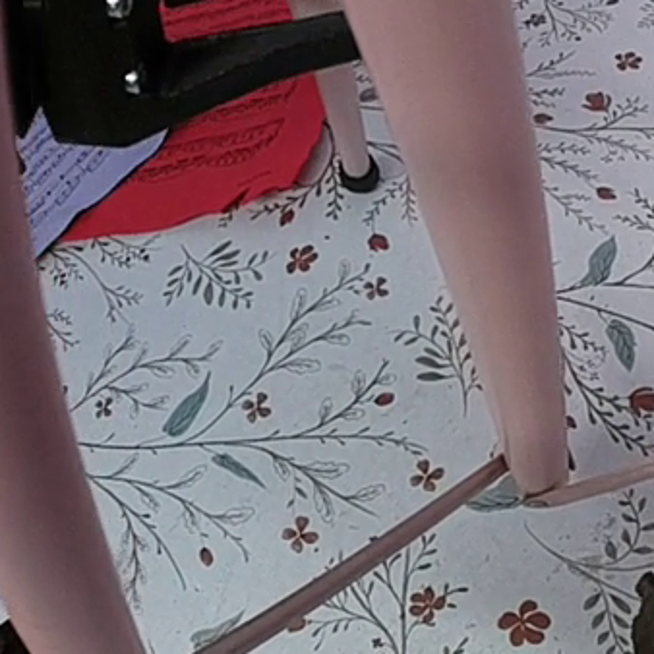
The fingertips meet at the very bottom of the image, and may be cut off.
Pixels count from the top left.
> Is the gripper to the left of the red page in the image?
no
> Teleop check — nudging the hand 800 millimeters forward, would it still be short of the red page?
no
